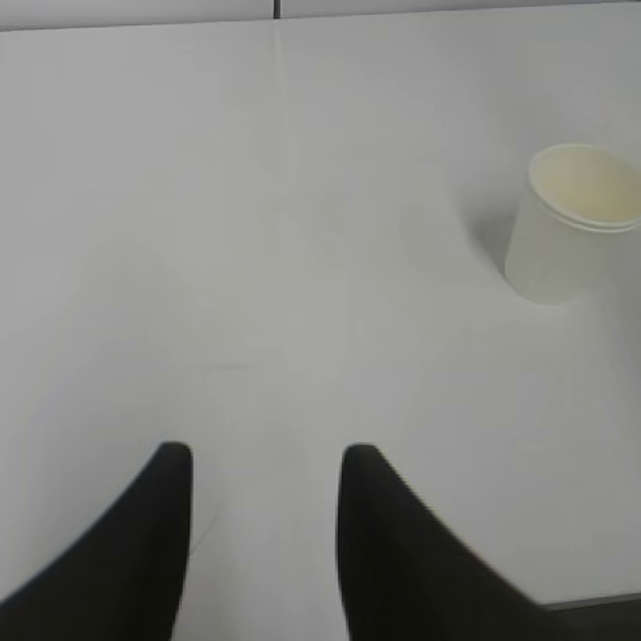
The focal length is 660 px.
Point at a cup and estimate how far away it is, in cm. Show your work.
Pixel: (584, 200)
Opposite edges: (560, 301), (599, 149)
Size in the image = sqrt((599 - 560)^2 + (301 - 149)^2) = 157 px
True size ≈ 9.6 cm
Distance from the camera = focal length * true size / size in the image = 660 * 9.6 / 157 = 40.4 cm
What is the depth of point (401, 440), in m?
0.368
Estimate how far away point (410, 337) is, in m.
0.411
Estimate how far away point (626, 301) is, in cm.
42.8
